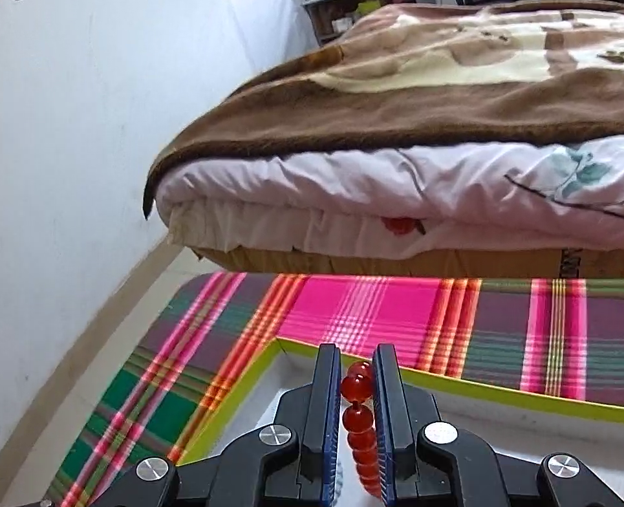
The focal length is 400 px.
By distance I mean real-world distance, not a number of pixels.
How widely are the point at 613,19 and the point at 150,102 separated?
1798mm

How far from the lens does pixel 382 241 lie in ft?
1.940

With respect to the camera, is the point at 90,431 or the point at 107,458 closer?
the point at 107,458

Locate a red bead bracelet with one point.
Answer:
(358, 431)

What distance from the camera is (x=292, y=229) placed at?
662mm

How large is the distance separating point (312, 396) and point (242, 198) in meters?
0.596

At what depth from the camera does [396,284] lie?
0.292 m

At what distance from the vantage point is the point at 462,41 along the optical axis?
32.15 inches

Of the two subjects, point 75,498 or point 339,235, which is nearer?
point 75,498

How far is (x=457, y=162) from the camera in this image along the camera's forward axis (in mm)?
492

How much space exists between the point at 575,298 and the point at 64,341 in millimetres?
1387

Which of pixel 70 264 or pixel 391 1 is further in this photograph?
pixel 391 1

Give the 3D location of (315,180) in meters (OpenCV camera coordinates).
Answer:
(0.005, -0.109, 0.592)

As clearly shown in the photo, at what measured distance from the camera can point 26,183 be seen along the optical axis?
100.3 centimetres

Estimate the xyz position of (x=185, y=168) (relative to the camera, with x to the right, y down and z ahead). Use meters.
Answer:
(-0.238, -0.157, 0.707)

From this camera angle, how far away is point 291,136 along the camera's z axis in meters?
0.664

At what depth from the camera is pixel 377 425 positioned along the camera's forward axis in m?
0.090

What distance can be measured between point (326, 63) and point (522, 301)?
86.5 cm
